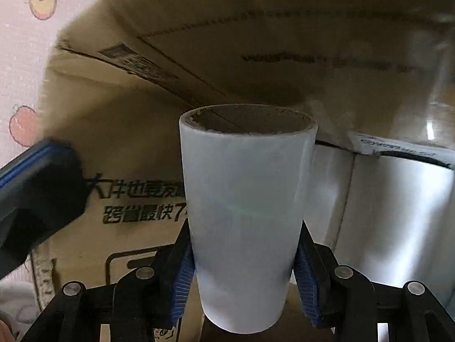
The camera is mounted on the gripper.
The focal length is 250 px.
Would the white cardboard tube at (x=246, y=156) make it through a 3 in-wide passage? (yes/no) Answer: yes
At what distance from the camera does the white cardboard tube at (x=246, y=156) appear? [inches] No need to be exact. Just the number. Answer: 3
